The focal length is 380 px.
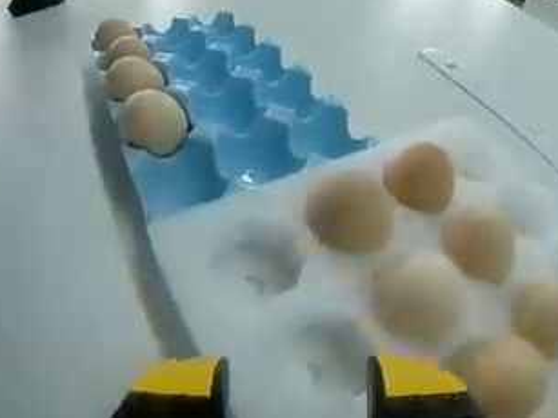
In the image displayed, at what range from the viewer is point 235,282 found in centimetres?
16.0

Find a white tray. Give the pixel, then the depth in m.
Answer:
(257, 260), 0.168 m

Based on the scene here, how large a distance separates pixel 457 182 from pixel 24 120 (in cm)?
33.1

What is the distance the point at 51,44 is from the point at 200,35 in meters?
0.21

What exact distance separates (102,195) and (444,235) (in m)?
0.20

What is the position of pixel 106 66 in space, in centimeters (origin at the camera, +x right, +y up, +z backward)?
(-13.2, 10.5, -25.3)

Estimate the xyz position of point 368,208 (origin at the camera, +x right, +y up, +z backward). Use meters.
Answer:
(0.040, 0.000, -0.171)

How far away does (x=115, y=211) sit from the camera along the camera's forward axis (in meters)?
0.22

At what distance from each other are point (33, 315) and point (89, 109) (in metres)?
0.18

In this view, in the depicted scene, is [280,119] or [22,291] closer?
[22,291]

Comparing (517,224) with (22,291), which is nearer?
(22,291)

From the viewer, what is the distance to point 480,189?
0.21 meters

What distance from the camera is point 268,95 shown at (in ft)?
0.86

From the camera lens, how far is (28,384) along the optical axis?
0.14 metres

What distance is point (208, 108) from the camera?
9.66 inches

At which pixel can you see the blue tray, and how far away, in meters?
(257, 139), 0.231 meters

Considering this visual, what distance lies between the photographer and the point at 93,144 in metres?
0.25

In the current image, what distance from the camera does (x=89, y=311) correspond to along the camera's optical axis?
0.17 meters
